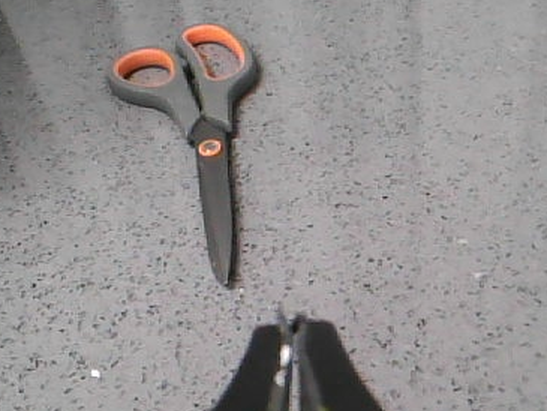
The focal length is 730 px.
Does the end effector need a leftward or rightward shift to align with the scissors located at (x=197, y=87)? Left
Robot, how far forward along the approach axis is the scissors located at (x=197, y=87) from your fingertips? 11.2 inches
